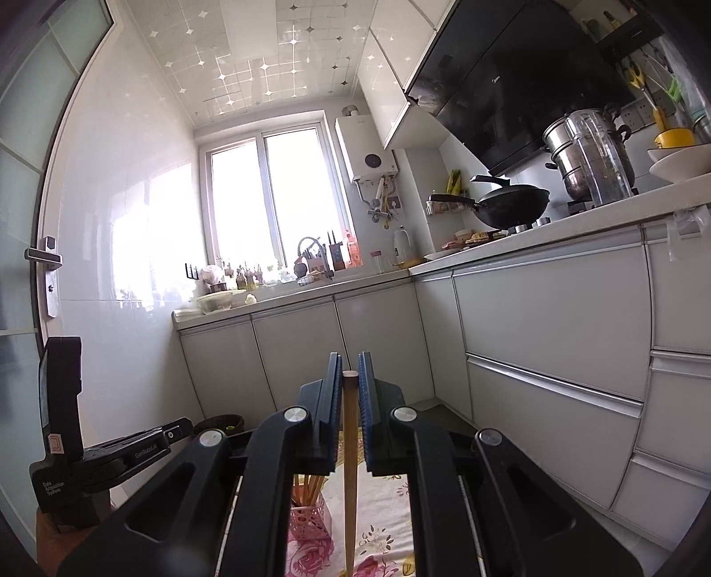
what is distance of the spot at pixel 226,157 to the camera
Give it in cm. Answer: 190.4 cm
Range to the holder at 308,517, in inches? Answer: 13.7 in
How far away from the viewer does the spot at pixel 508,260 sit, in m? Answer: 0.640 m
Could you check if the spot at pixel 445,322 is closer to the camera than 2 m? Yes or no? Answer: yes
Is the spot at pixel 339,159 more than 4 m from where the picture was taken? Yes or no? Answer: no
